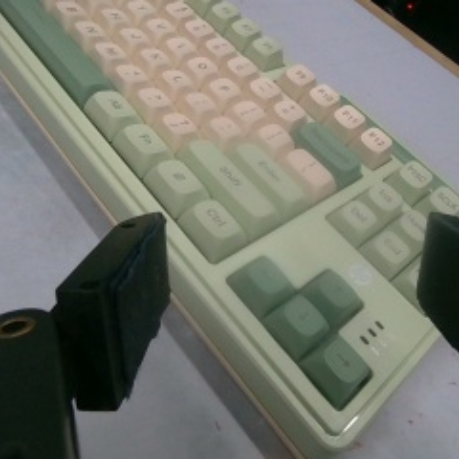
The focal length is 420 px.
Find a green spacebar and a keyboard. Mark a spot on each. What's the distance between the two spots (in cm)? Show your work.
Green spacebar: pixel (77, 73), depth ≈ 18.3 cm
Keyboard: pixel (203, 132), depth ≈ 18.9 cm
Gap across the image ≈ 6.0 cm
Depth gap = 18.9 - 18.3 = 0.6 cm
Distance = sqrt(gap across the image^2 + depth gap^2) = sqrt(6.0^2 + 0.6^2) = 6.0 cm
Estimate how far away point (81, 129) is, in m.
0.173
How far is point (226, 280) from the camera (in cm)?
14.9
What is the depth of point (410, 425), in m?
0.162
